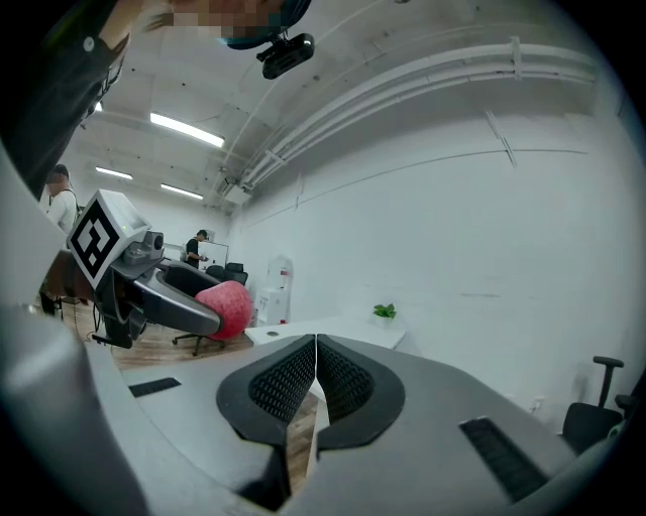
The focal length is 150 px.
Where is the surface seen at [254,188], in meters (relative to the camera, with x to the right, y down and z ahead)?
(-1.969, -2.028, 3.988)

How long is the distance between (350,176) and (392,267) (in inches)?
44.79

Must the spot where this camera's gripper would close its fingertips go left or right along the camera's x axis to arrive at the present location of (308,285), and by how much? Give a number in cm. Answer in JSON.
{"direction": "left", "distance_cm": 16.4}

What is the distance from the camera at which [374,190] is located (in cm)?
137.1

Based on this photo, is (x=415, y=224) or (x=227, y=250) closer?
(x=415, y=224)

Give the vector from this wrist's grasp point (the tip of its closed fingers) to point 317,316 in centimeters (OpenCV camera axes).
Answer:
(-5.1, 59.1, 150.5)

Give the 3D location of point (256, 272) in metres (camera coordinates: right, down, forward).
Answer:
(-1.285, 0.275, 2.831)

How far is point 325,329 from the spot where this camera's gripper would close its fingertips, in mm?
927

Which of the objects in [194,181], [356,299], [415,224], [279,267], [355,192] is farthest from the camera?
[194,181]

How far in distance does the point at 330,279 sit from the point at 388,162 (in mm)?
1339

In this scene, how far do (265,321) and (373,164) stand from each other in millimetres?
2228

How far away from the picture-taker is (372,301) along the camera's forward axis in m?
1.218

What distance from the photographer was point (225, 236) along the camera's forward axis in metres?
4.973

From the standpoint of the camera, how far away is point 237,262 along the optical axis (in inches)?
146.73

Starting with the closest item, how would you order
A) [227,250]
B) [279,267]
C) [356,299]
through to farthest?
[356,299] → [279,267] → [227,250]

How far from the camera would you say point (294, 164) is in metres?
2.592

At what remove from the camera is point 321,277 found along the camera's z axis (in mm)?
1664

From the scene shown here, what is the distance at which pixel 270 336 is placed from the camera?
716mm

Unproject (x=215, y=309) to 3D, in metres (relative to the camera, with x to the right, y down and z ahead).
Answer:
(-0.110, 0.053, 0.133)

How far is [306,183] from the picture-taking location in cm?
218.8

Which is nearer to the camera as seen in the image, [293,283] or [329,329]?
[329,329]

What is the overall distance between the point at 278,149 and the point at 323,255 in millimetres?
1614

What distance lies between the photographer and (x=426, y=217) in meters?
1.022

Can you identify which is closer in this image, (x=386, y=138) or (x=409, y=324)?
(x=409, y=324)

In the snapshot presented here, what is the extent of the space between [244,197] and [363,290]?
11.703ft

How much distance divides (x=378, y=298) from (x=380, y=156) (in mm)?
1432

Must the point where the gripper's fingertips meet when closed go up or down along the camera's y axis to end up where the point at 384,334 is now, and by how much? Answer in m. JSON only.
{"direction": "down", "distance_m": 0.458}
